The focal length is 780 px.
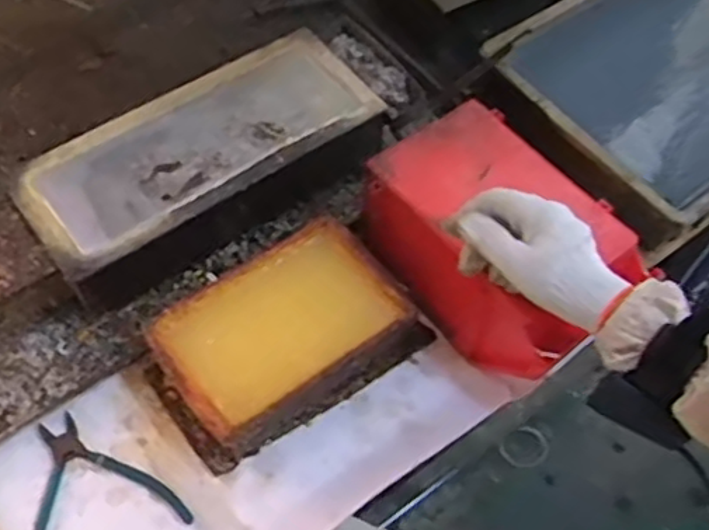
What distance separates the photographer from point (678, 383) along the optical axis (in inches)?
21.30

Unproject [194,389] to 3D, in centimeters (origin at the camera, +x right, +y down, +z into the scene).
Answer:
(-12.9, 10.0, 62.9)

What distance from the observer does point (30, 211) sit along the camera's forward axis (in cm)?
69.6

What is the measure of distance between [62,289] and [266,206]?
0.207 metres

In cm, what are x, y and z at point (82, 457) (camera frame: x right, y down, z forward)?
(-23.0, 16.3, 66.1)

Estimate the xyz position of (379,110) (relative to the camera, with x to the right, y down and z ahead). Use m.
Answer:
(0.025, -0.155, 0.782)

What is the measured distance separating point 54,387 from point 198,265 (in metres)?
0.173

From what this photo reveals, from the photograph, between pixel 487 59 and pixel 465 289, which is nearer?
pixel 465 289

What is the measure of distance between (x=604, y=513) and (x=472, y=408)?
0.952m

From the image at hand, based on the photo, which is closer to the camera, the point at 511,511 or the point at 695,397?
the point at 695,397

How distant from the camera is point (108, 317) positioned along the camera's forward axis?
2.392ft

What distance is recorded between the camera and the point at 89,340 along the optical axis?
71.9cm

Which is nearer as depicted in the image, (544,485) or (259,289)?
(259,289)

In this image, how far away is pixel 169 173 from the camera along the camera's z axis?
0.723 meters

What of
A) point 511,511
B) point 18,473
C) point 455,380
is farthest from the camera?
point 511,511

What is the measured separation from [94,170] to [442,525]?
103.5 centimetres

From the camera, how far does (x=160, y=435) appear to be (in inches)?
26.61

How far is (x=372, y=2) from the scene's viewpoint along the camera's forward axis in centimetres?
105.5

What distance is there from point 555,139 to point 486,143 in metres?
0.144

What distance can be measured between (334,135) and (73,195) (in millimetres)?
246

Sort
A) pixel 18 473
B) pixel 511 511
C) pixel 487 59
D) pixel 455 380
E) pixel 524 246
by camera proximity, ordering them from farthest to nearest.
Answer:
pixel 511 511, pixel 487 59, pixel 455 380, pixel 18 473, pixel 524 246

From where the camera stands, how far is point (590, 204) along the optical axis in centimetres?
67.4

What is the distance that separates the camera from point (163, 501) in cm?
64.5
